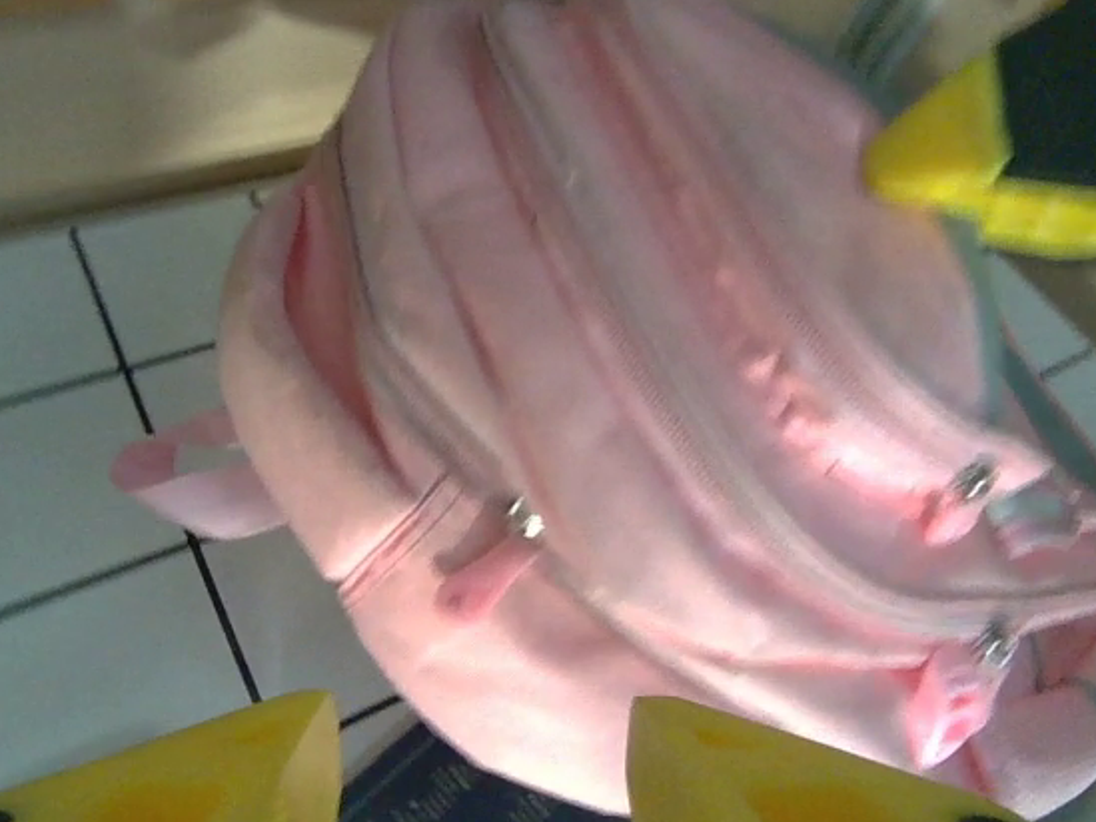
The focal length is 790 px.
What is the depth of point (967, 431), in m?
0.207
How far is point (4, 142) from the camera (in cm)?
39.5
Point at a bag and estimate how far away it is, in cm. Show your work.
Position in the image: (673, 362)
Opposite edges: (469, 756), (898, 208)
Span in the image = sqrt((898 - 469)^2 + (756 - 208)^2) = 696 px
True span ≈ 19.5 cm
Distance = focal length * true span / span in the image = 790 * 19.5 / 696 = 22.1 cm
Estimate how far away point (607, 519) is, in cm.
19.9
